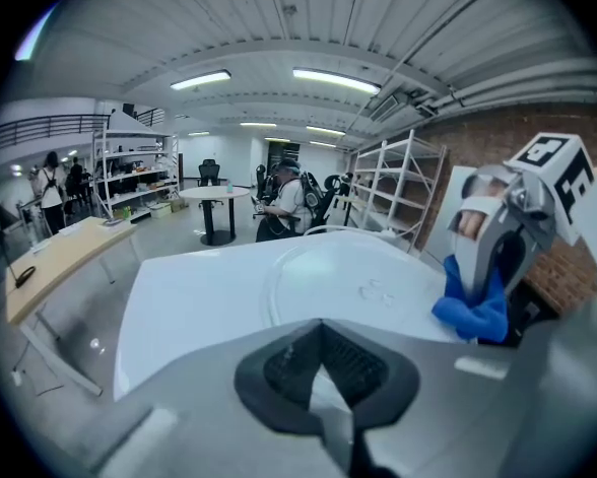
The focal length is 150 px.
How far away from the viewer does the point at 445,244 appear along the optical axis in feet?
3.13

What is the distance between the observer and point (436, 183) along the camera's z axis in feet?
5.06

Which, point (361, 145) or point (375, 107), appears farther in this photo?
point (361, 145)

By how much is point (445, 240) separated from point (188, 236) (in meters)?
3.27

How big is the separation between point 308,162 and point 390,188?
10.664ft

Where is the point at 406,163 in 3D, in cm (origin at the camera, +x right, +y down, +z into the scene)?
(135.2, -98.0, 155.6)

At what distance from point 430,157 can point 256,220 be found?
3.42 metres

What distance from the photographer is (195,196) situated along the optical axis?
1.63 meters

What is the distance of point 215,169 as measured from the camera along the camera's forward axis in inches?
126.45

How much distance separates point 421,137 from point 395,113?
638mm

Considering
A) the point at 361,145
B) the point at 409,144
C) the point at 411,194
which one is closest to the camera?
the point at 409,144

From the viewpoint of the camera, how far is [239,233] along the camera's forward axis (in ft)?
8.37

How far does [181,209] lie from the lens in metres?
3.27

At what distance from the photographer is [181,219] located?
276.9 centimetres

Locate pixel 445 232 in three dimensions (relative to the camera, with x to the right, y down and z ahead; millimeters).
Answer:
(1236, -62, 959)

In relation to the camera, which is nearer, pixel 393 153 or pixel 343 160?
pixel 393 153

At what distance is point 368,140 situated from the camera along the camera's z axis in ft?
14.16
